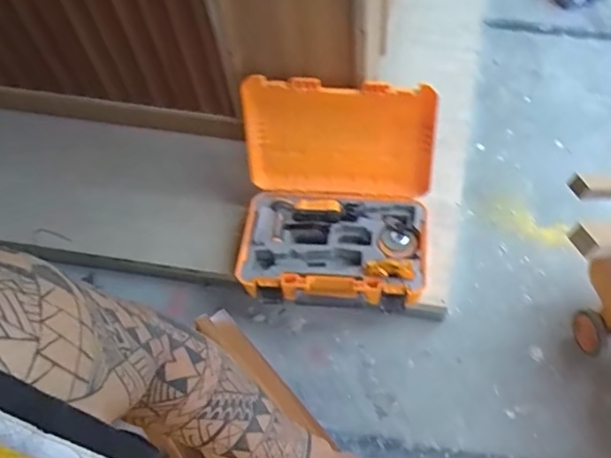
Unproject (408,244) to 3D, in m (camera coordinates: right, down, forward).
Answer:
(0.312, 0.047, 1.570)

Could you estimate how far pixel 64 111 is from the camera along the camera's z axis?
2.01 meters

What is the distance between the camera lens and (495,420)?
141.1cm

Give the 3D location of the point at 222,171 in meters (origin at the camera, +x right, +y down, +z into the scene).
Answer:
(-0.259, -0.183, 1.841)

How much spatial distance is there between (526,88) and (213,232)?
4.659 ft

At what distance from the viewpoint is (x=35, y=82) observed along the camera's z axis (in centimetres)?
244.6

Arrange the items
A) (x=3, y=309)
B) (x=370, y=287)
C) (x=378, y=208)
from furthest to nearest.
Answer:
(x=378, y=208)
(x=370, y=287)
(x=3, y=309)

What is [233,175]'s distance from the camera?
1.81m

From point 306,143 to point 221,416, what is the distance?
119.7 cm

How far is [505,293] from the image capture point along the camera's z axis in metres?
1.60

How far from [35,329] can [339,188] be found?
147.4 cm

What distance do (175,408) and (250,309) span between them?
1213 millimetres

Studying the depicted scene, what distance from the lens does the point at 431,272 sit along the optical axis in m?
1.62

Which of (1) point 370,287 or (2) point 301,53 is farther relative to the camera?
(2) point 301,53

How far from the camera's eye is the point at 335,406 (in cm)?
148.9

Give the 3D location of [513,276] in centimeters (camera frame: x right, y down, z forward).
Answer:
(66.6, 15.0, 162.9)

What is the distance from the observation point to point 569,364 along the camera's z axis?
143.7 centimetres

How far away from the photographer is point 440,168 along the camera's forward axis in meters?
1.82

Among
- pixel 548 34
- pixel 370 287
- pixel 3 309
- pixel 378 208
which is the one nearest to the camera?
pixel 3 309

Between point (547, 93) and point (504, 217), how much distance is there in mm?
763

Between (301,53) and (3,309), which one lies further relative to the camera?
(301,53)

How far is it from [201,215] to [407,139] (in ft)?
2.51

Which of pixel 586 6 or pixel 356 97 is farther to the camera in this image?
pixel 586 6
